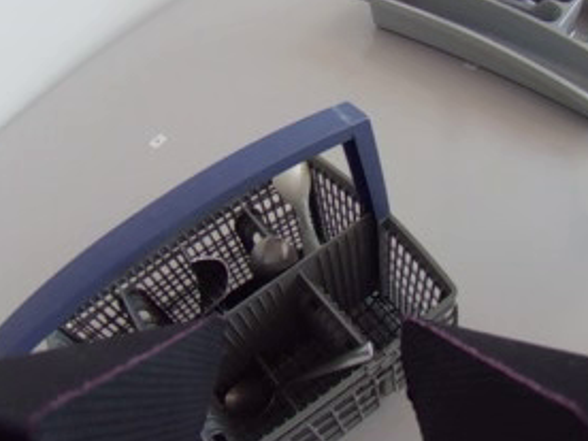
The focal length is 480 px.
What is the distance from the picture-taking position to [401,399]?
0.335 m

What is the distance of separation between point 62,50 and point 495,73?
0.615 meters

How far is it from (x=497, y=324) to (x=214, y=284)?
0.725ft

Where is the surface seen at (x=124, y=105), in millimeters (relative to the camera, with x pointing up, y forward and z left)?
(148, 591, 222)

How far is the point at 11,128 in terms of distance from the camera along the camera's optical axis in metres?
0.620

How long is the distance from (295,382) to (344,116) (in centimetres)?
16.7

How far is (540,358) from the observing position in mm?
63

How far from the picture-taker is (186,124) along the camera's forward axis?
0.546 metres

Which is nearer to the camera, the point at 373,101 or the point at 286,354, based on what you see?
the point at 286,354

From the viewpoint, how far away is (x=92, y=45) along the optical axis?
0.685 metres

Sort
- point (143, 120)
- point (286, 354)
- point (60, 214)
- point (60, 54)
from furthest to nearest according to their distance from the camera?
point (60, 54), point (143, 120), point (60, 214), point (286, 354)

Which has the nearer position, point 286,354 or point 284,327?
point 284,327

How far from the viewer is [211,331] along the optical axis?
97 mm

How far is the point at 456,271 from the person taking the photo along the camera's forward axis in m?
0.386

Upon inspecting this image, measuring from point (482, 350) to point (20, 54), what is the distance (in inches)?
28.89

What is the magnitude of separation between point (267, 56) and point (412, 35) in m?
0.186

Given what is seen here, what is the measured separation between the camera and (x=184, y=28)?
67.3cm

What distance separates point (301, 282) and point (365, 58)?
36.7cm

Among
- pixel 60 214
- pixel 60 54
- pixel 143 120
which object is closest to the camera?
pixel 60 214

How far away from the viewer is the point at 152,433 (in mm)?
70

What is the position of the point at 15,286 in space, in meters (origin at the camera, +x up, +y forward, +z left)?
(-0.073, 0.456, 0.299)

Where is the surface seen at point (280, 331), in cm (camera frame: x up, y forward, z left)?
(-7.3, 31.1, 0.9)
